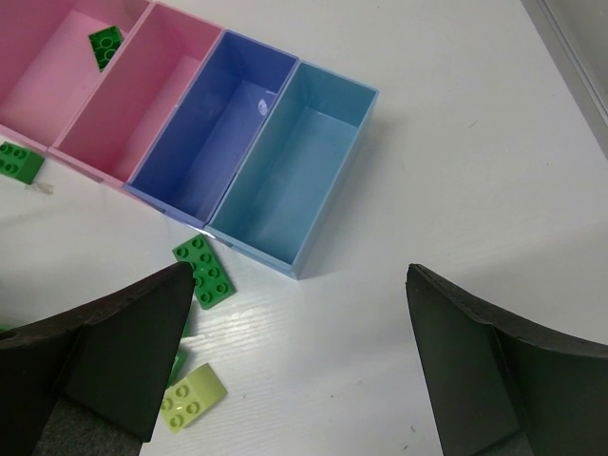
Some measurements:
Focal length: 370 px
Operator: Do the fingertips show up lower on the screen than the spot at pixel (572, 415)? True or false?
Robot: false
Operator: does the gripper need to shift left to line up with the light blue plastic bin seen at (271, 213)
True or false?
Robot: true
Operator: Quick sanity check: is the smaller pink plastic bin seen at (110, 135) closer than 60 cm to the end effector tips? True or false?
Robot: true
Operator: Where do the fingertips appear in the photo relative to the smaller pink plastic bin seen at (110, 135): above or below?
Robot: below
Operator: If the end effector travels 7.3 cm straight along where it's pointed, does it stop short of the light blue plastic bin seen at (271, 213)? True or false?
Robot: true
